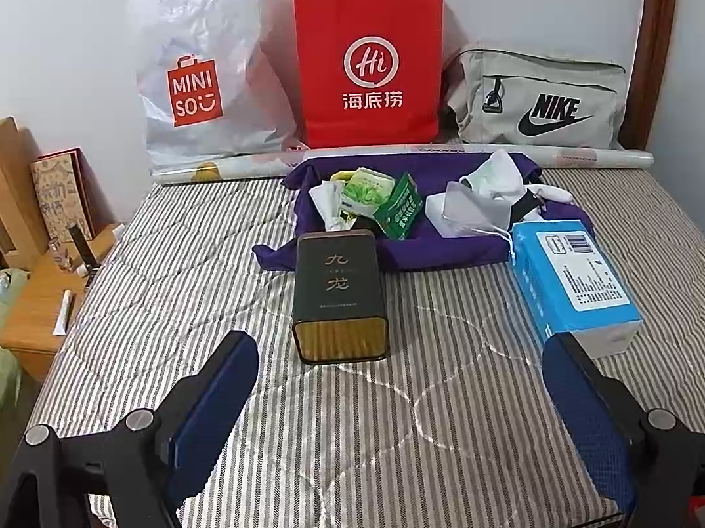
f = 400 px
Operator: how wide would u say the dark tin at (339, 292) is
(Unit: centimetres) Answer in JSON.
Robot: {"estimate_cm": 7.9}
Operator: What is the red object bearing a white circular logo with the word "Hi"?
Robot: It is a red carrier bag.
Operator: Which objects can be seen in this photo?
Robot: The photo shows three bags, a long roll, a purple cloth holding small items, a dark tin, a blue and white box, and a gripper above a striped bed cover.
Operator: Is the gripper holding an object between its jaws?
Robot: No, the jaws of the gripper are open and hold nothing.
